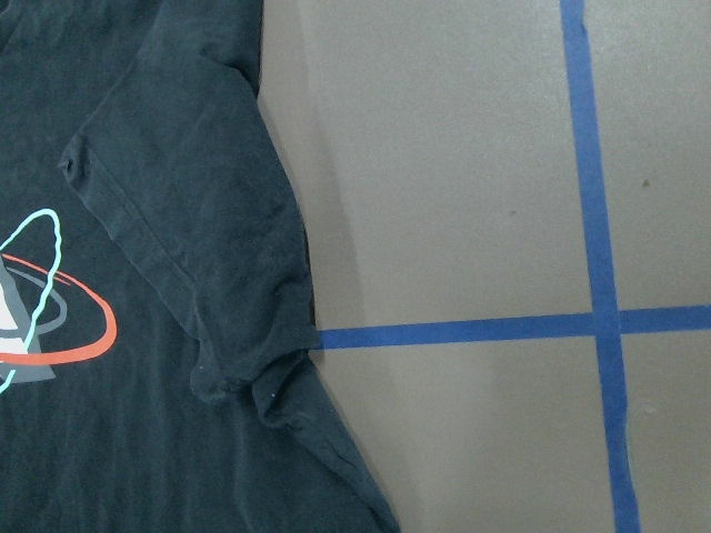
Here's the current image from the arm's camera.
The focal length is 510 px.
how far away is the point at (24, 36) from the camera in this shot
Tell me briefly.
The point at (24, 36) sits about 327 mm away.
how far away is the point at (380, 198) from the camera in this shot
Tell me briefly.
The point at (380, 198) sits about 251 mm away.
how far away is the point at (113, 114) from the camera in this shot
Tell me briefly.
The point at (113, 114) sits about 300 mm away.
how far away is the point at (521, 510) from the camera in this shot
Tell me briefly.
The point at (521, 510) sits about 225 mm away.
